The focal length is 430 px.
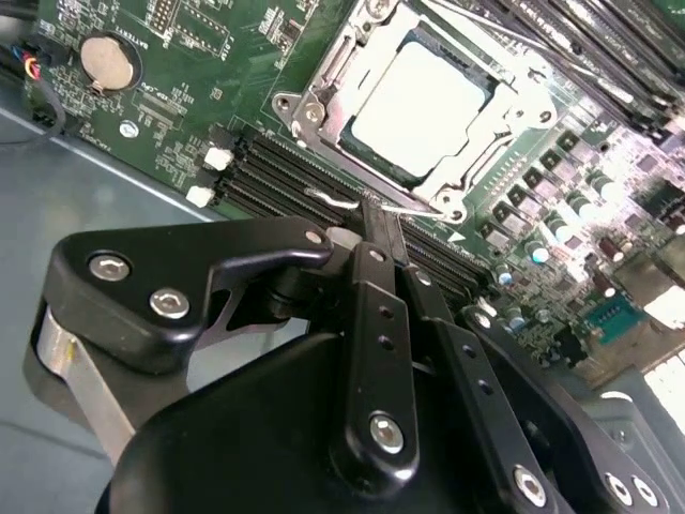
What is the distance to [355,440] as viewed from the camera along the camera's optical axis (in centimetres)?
5.9

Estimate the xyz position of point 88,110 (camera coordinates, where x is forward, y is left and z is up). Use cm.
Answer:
(18.1, 10.9, 6.2)

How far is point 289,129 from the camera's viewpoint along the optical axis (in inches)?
7.10

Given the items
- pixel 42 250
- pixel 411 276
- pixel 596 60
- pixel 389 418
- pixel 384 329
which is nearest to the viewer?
pixel 389 418

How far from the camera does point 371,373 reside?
0.239ft

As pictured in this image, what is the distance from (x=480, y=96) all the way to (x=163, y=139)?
0.14 meters

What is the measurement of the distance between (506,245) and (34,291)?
0.20 metres

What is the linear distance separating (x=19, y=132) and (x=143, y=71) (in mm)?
58

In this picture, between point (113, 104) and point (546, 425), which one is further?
point (113, 104)

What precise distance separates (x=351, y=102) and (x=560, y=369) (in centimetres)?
19.1

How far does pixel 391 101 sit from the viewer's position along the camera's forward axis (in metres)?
0.17

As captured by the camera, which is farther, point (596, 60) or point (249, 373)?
point (596, 60)

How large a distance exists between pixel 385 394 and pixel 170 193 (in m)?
0.16

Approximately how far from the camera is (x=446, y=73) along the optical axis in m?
0.16

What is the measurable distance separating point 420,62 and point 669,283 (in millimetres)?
149

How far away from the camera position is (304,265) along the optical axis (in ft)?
0.35

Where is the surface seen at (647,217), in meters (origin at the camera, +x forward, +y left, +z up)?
(0.200, -0.146, 0.018)

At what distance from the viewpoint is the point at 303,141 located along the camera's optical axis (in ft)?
0.59

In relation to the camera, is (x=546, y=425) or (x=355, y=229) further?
(x=355, y=229)

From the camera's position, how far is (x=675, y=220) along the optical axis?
19.0 centimetres

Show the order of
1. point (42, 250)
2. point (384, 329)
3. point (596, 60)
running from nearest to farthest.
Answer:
point (384, 329) < point (42, 250) < point (596, 60)

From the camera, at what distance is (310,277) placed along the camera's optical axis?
0.11m

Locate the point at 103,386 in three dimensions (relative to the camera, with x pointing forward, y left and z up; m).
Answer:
(0.066, 0.037, -0.021)
